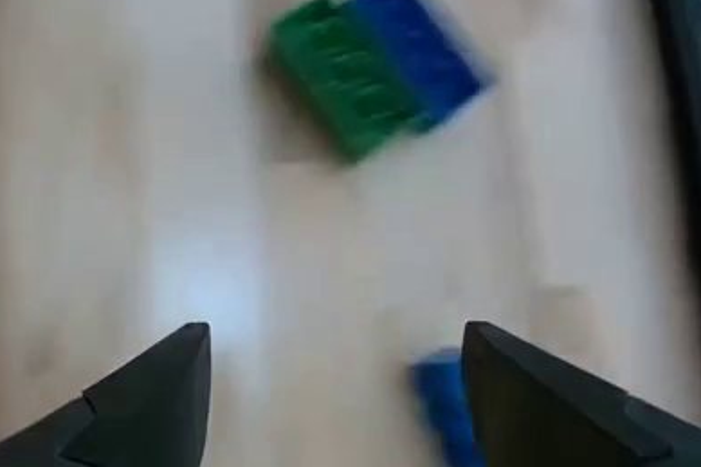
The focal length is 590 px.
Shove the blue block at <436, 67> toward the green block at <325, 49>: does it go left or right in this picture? Left.
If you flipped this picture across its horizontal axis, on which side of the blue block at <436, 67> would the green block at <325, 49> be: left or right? Left.
